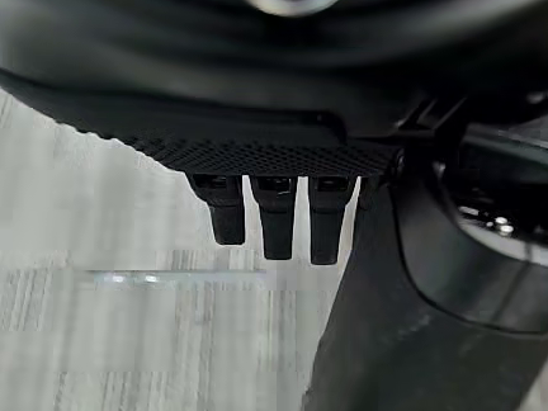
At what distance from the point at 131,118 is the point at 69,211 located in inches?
23.93

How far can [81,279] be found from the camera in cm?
56.0

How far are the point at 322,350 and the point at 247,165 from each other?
4.6 centimetres

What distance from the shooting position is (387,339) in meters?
0.061

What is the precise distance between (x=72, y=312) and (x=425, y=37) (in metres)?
0.599

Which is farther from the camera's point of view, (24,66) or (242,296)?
(242,296)

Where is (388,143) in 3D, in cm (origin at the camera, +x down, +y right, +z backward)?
(-1.0, 1.9, -6.2)

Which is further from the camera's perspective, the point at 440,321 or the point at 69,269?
the point at 69,269

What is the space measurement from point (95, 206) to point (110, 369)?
0.787 feet

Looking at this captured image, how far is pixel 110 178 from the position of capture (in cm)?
62.5

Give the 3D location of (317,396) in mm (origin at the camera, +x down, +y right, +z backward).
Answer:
(43, 10, -83)

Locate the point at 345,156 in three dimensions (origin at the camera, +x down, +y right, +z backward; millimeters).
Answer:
(-9, 14, -73)

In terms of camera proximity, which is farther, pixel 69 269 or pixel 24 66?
pixel 69 269

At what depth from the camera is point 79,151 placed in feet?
2.120

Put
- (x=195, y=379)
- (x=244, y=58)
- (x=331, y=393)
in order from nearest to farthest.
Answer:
(x=244, y=58)
(x=331, y=393)
(x=195, y=379)

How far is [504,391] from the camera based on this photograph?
0.058 meters

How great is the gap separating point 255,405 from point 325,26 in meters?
0.514

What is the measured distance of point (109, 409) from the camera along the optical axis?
0.488m

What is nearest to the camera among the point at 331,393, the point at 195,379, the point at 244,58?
the point at 244,58

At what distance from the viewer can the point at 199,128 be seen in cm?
6.5

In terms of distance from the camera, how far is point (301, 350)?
499mm

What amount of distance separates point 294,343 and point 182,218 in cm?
24.9

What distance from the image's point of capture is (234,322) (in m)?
0.522
